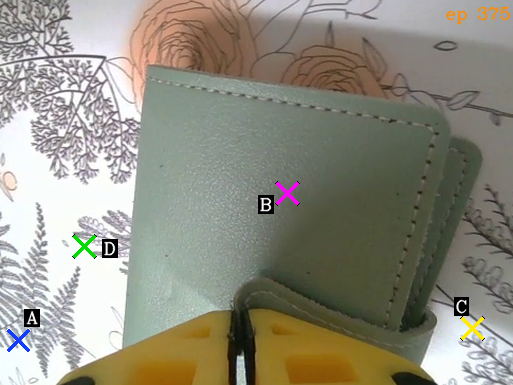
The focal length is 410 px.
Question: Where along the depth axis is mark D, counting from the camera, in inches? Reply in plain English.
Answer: Estimated at 5.8 inches.

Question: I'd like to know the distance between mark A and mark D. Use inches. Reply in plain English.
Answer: Approximately 2.7 inches.

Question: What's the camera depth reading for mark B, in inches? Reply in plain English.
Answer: 3.5 inches.

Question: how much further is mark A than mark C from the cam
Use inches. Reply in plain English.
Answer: The gap is 2.8 inches.

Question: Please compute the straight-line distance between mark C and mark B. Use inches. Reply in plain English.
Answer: It comes to 2.3 inches.

